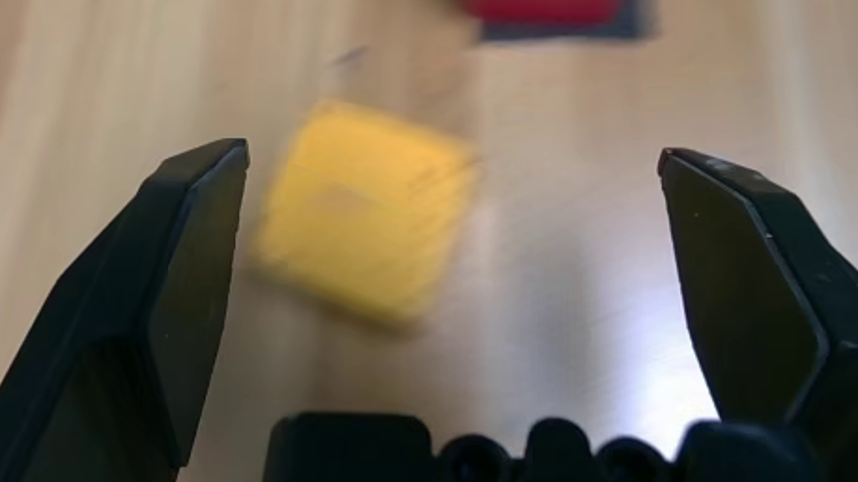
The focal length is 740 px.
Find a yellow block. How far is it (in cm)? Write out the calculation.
Pixel: (367, 202)
Opposite edges: (331, 300), (399, 120)
Span in the image = √((399 - 331)² + (300 - 120)²) = 192 px
True span ≈ 4.0 cm
Distance from the camera = focal length × true span / span in the image = 740 × 4.0 / 192 = 15.4 cm
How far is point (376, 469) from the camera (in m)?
0.061
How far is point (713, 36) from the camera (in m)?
0.196
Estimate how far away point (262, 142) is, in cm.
19.9
